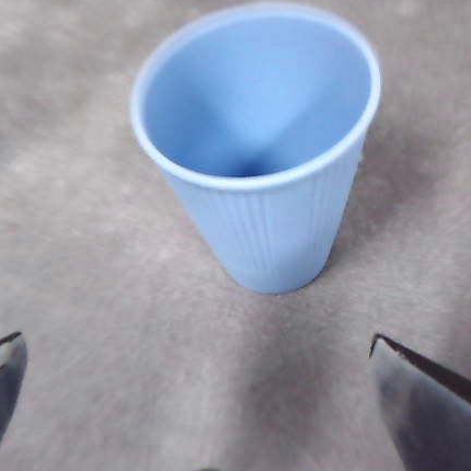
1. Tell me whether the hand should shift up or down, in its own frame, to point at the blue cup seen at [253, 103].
Up
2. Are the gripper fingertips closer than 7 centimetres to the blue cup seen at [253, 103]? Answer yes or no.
No
